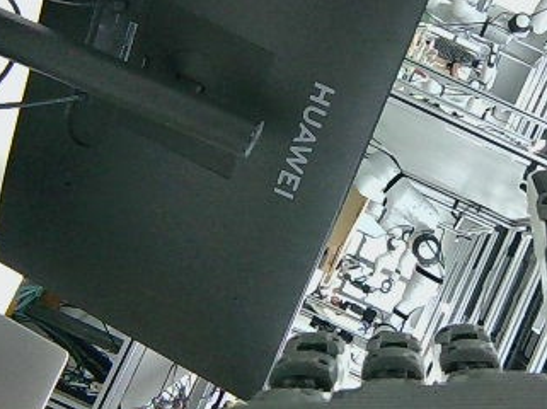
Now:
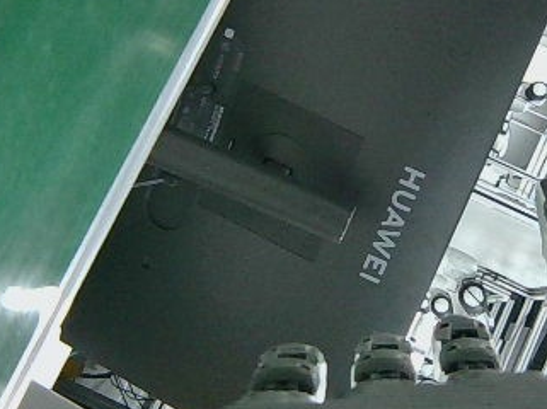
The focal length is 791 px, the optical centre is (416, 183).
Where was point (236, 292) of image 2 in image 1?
[155, 209]
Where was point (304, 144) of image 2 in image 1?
[216, 60]
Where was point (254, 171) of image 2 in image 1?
[158, 86]
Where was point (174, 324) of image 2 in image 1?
[98, 241]
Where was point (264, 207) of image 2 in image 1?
[169, 121]
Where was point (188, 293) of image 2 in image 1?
[109, 211]
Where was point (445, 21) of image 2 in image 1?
out of view
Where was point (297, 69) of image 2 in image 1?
out of view
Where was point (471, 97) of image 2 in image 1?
[378, 13]
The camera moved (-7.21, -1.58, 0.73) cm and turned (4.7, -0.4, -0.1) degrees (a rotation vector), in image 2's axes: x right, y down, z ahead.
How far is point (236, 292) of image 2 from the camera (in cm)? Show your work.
Same point in image 1: (155, 209)
Lens distortion: small
Corrected for the turn = (155, 209) rotated by (-4.7, 0.4, 0.1) degrees = (159, 274)
Disparity in x = 159 - 236 = -77 px
Pixels from centre = 159 - 416 = -257 px
Depth = (focal length * move right - pixels from centre * move ahead) / disparity = (791 * (-7.21) - (-257) * 0.73) / (-77) = (-5703.11 - (-187.61)) / (-77) = -5515.5 / (-77) = 71.6 cm
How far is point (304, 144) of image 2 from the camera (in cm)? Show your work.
Same point in image 1: (216, 60)
Lens distortion: small
Corrected for the turn = (216, 60) rotated by (-4.7, 0.4, 0.1) degrees = (224, 126)
Disparity in x = 224 - 304 = -80 px
Pixels from centre = 224 - 416 = -192 px
Depth = (focal length * move right - pixels from centre * move ahead) / disparity = (791 * (-7.21) - (-192) * 0.73) / (-80) = (-5703.11 - (-140.16)) / (-80) = -5562.95 / (-80) = 69.5 cm
